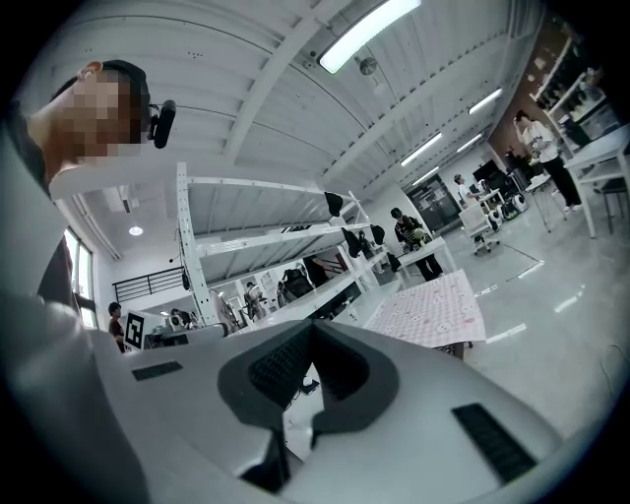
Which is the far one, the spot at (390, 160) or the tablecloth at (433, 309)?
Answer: The spot at (390, 160).
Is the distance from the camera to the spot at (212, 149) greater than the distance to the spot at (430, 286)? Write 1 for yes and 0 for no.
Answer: 1
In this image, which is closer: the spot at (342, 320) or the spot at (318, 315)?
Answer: The spot at (342, 320).
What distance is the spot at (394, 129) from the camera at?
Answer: 2.19 m.
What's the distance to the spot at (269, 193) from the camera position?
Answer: 1.07 m.
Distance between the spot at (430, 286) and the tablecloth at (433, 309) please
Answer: 0.33 m.
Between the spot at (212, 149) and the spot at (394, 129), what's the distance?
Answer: 3.06 m.
